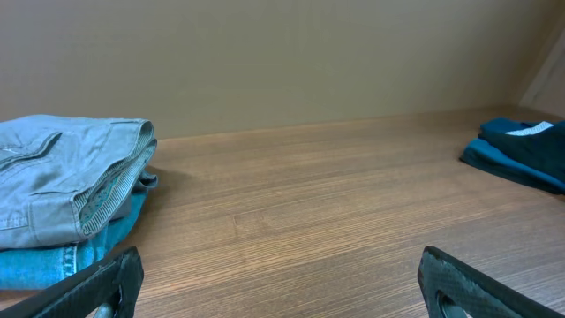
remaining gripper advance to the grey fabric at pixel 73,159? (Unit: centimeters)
23.7

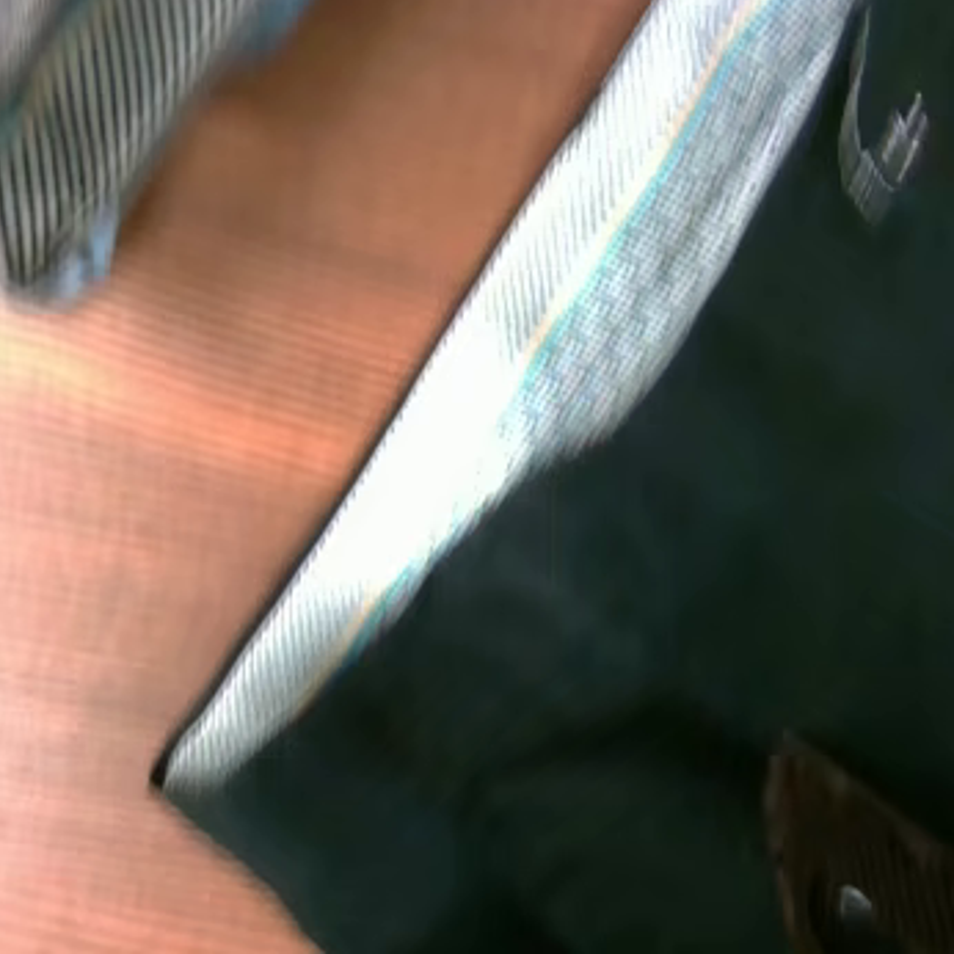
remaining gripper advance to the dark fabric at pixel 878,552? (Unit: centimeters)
11.6

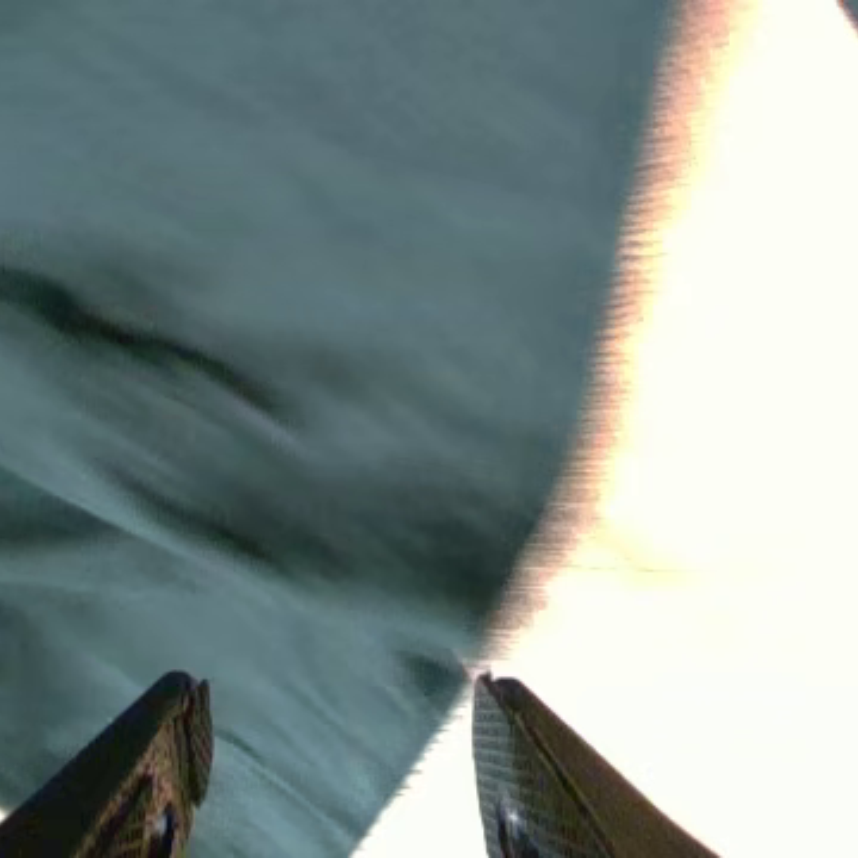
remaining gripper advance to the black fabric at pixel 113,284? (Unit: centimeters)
20.8

